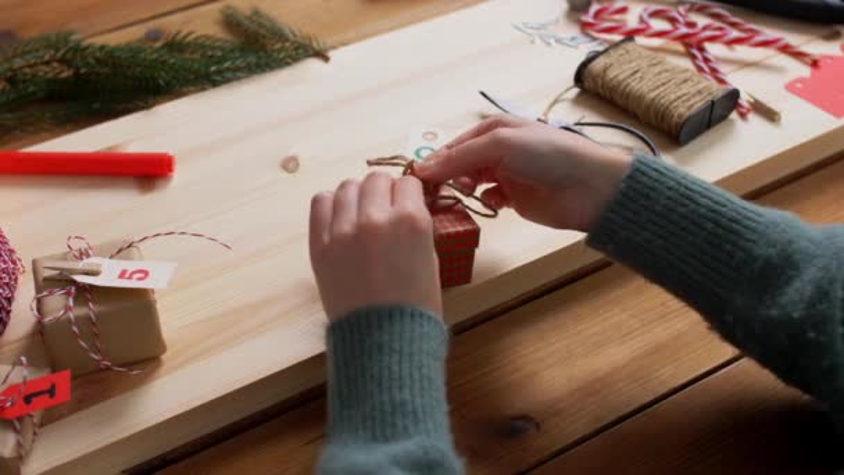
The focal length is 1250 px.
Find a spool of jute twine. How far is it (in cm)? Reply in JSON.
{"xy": [657, 89], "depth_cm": 88.2}
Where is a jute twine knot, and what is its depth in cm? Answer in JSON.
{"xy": [436, 188], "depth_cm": 78.9}
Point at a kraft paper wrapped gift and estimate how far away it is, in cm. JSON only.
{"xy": [111, 315], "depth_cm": 70.5}
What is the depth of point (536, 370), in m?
0.769
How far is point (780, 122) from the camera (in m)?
0.900
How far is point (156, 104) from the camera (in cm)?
93.1
